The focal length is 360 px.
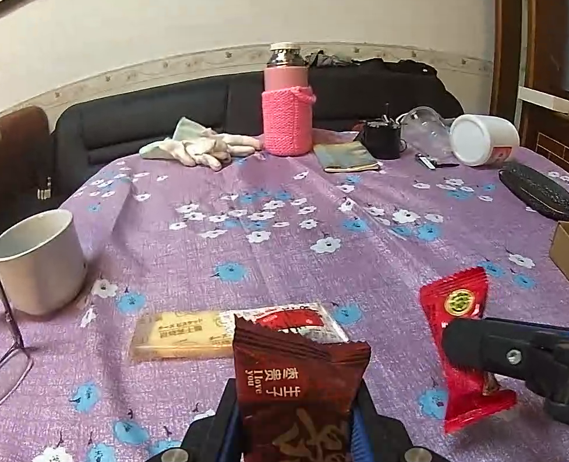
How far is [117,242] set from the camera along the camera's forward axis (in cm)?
32.5

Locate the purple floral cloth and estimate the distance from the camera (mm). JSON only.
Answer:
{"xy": [299, 230], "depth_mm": 339}

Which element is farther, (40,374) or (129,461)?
(40,374)

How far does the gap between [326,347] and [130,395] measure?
145 millimetres

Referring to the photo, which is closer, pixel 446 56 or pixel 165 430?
pixel 165 430

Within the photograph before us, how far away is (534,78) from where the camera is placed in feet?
3.774

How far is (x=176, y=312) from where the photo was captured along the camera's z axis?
9.18 inches

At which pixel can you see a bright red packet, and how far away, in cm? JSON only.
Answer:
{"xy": [462, 391], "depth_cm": 12.6}

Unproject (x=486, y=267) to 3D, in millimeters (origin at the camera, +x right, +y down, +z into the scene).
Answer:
(174, 25, 273)

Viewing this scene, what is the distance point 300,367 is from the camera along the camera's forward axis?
0.309 ft

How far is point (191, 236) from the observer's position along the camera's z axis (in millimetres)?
342

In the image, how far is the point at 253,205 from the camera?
407 millimetres

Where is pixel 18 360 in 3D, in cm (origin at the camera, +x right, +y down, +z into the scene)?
(-20.1, 8.5, 20.1)

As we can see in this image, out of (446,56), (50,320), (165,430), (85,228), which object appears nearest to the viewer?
(165,430)

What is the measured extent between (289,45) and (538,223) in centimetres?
43.6

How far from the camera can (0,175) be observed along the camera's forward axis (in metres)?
1.116

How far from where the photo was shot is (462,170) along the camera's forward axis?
0.506 metres

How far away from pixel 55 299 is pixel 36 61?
1.831 metres

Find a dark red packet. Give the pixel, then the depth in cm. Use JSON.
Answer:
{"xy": [296, 416], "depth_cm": 9.1}

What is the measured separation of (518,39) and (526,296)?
169.0cm
